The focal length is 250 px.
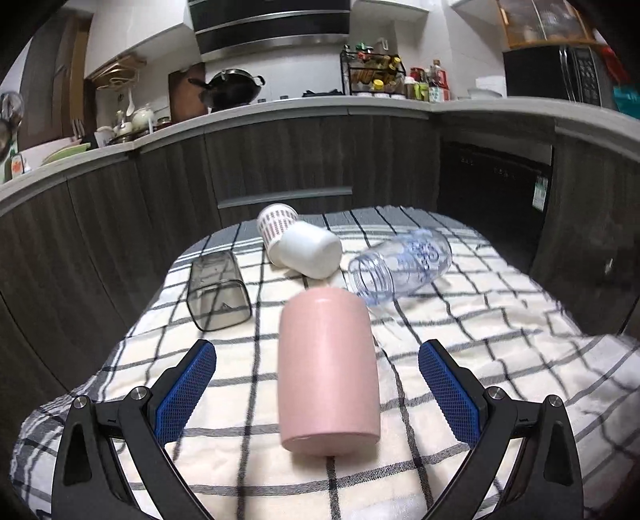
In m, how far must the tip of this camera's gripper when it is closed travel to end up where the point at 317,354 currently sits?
0.014

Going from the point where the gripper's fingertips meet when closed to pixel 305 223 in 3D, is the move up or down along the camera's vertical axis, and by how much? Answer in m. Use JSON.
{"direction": "up", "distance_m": 0.100}

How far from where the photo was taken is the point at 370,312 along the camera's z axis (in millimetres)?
266

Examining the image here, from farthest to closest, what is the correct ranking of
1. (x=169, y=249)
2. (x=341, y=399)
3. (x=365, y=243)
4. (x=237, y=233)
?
(x=169, y=249)
(x=237, y=233)
(x=365, y=243)
(x=341, y=399)

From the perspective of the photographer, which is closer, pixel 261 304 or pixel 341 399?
pixel 341 399

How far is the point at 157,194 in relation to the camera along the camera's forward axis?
37.04 inches

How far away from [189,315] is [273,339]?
4.84 inches

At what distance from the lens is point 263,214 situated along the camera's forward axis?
394 mm

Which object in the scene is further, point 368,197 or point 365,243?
point 368,197

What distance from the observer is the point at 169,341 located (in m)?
0.237

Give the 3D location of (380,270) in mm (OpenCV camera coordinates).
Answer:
(65, -1, 244)

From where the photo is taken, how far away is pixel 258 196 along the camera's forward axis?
3.290ft

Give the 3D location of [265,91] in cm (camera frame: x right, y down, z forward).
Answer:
(-31.9, -111.1, 118.9)

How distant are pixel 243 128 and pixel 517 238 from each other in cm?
105.1

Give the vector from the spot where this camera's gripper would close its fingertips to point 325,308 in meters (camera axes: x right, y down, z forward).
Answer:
(0.006, -0.010, 0.033)

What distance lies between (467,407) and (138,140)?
128.0 centimetres

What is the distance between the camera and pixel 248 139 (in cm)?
86.6

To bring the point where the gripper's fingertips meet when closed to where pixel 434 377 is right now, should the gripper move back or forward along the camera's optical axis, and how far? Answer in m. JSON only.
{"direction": "back", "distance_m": 0.041}

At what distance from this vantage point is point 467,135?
2.186 feet

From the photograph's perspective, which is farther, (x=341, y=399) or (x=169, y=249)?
(x=169, y=249)

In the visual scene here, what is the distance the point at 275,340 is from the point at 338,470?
0.469 feet

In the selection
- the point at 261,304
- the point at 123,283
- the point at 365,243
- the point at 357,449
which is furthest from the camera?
the point at 123,283

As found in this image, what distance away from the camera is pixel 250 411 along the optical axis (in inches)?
6.62

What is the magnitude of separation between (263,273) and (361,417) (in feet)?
0.889

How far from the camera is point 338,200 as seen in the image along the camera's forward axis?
103.4cm

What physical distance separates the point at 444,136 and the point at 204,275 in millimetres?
1049

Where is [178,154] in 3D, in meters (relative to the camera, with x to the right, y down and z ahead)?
(-0.602, -0.509, 0.859)
